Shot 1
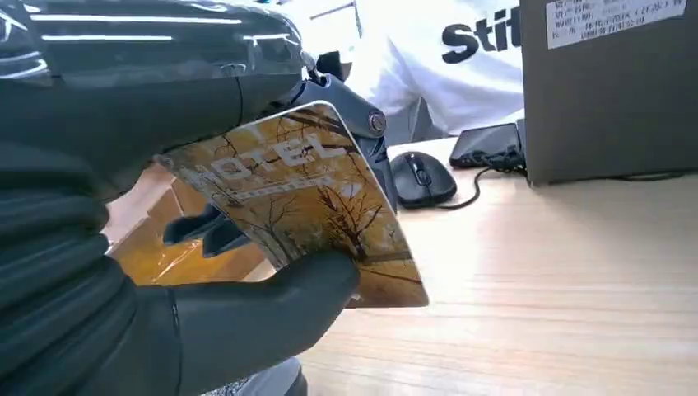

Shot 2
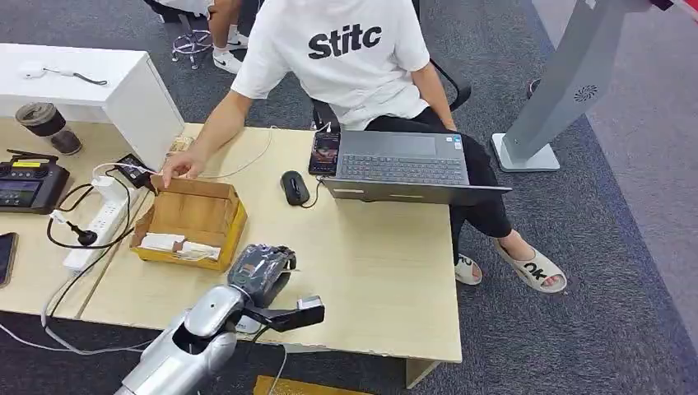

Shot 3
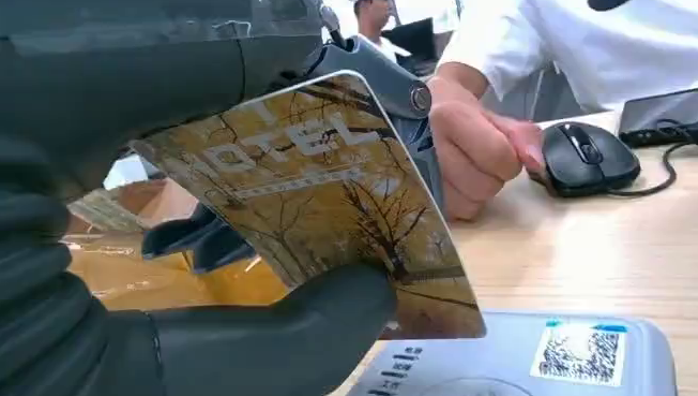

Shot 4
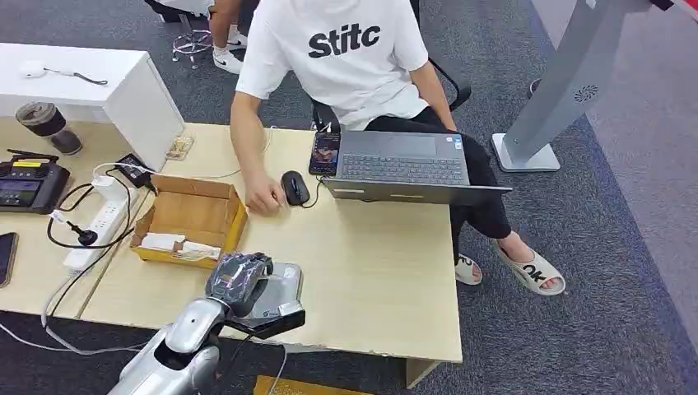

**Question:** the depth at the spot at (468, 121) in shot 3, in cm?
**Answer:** 30.3 cm

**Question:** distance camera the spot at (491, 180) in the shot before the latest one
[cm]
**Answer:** 31.1 cm

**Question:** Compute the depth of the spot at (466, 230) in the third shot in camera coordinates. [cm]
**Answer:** 33.0 cm

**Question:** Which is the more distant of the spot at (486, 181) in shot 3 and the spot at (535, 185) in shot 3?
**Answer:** the spot at (535, 185) in shot 3

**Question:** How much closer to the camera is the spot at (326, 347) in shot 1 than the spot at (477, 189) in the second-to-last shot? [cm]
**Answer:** 10.6 cm

